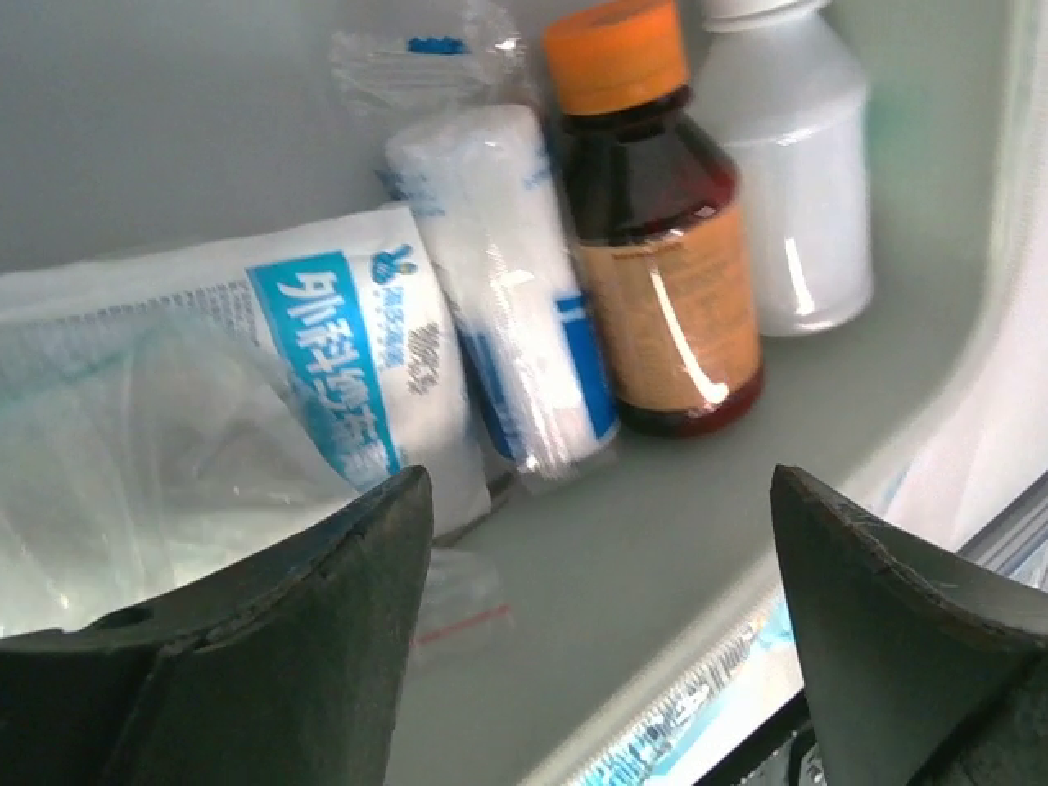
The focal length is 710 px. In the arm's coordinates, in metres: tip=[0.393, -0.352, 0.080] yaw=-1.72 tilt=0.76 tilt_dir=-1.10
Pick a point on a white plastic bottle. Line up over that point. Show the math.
White plastic bottle: pixel (781, 81)
Going straight down, the gripper lands at: (545, 440)
Error right in the picture ≈ 0.065 m
Error up in the picture ≈ 0.076 m
Picture right, in the arm's axes = (cos(yaw), sin(yaw)) = (cos(-1.72), sin(-1.72)) = (-0.149, -0.989)
Picture up, in the arm's axes = (-sin(yaw), cos(yaw)) = (0.989, -0.149)
Move = error right × picture right + error up × picture up = 0.065 × (-0.149, -0.989) + 0.076 × (0.989, -0.149) = (0.065, -0.076) m
Goal = tip + move = (0.393, -0.352) + (0.065, -0.076) = (0.458, -0.428) m
Distance to move = √(0.065² + (-0.076)²) = 0.100 m
Lined up before the move (within 0.02 m)? 0.100 ≥ 0.02, so no
